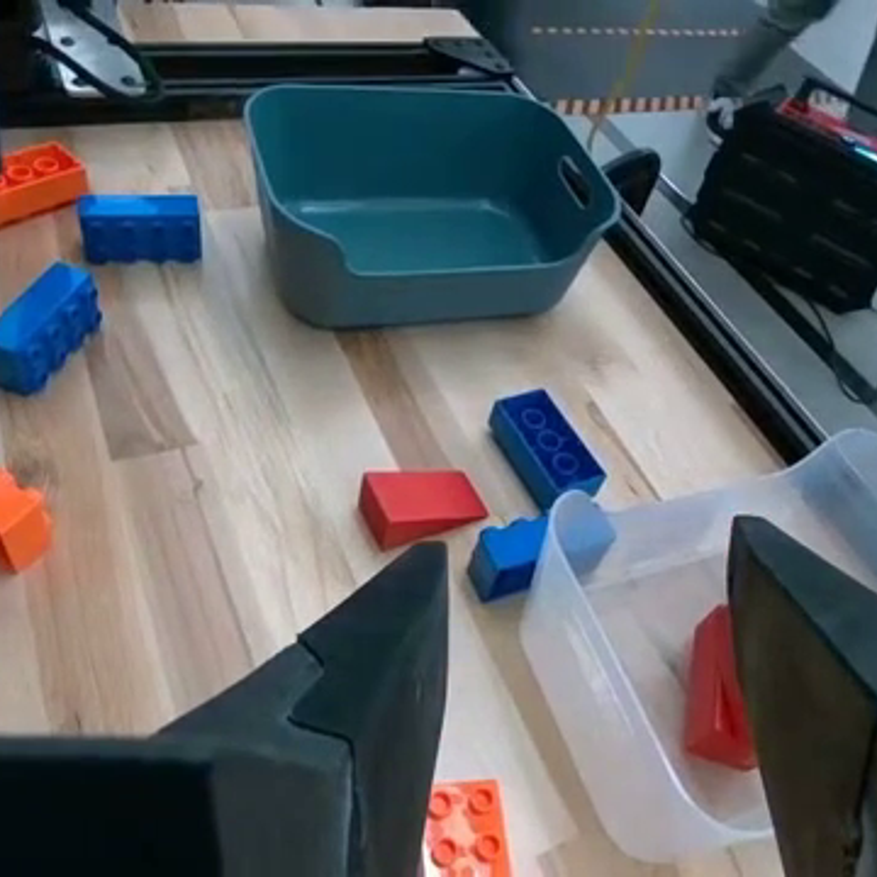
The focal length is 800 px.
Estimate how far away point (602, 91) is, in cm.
284.1
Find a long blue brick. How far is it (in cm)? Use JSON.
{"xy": [137, 227], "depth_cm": 44.7}
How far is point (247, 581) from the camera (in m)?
0.352
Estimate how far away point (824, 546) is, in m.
0.418
